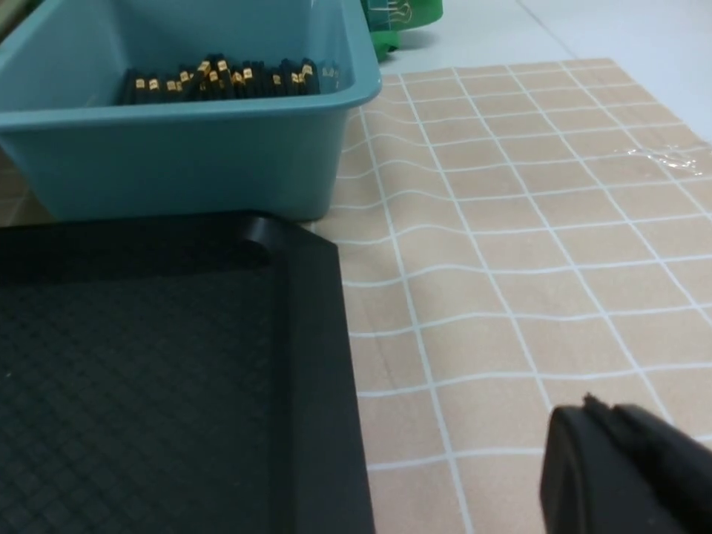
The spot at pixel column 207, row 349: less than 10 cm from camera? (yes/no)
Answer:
No
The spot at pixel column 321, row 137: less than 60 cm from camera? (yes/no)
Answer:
Yes
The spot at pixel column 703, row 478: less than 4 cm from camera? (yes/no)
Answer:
No
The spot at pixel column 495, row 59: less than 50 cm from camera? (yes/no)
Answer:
No
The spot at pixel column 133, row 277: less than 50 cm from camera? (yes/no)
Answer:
Yes
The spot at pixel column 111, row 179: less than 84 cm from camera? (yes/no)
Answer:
Yes
